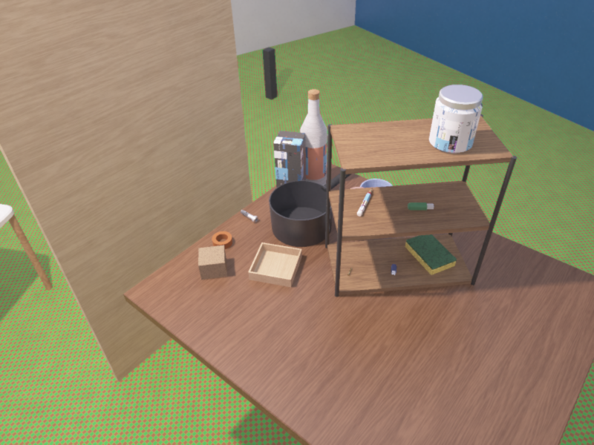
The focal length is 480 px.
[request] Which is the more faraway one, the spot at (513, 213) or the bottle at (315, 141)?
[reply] the spot at (513, 213)
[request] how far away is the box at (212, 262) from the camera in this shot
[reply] 1147 mm
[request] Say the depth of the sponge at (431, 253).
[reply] 1174 mm
